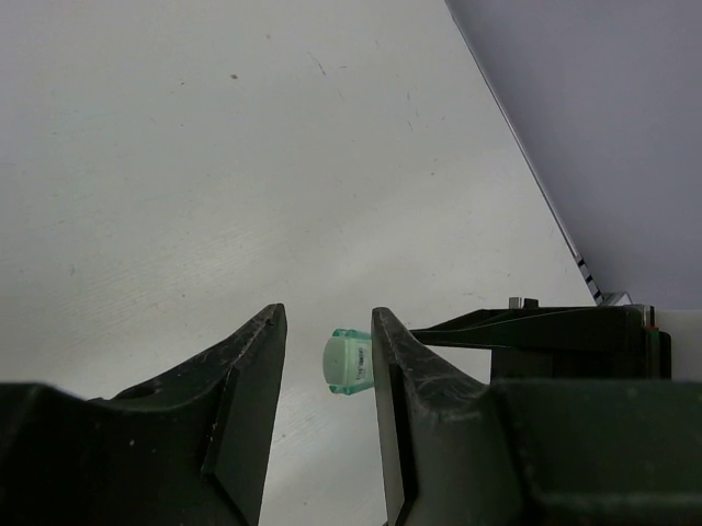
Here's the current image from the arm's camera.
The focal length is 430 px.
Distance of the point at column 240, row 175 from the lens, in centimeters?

43.4

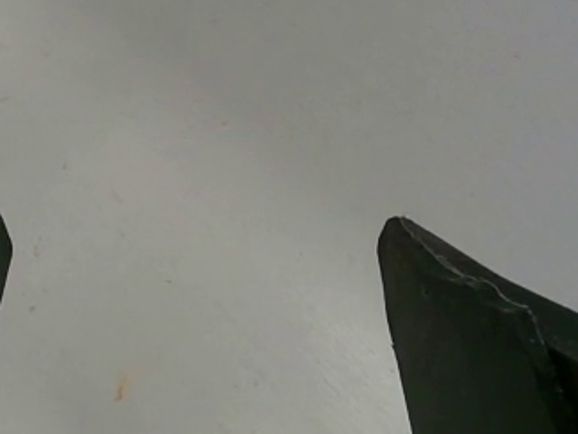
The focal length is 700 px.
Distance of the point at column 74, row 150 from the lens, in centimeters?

40.7

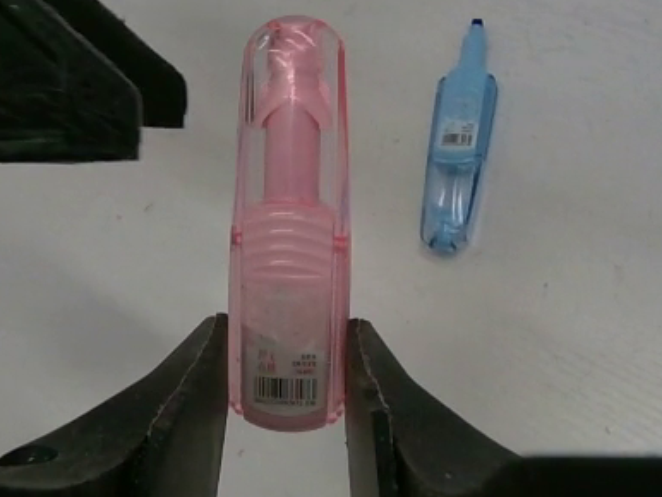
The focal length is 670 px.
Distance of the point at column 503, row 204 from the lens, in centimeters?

28.8

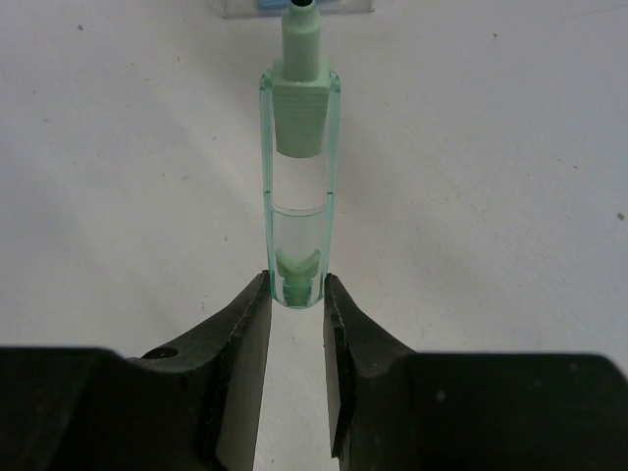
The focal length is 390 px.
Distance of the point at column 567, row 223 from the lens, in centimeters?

32.4

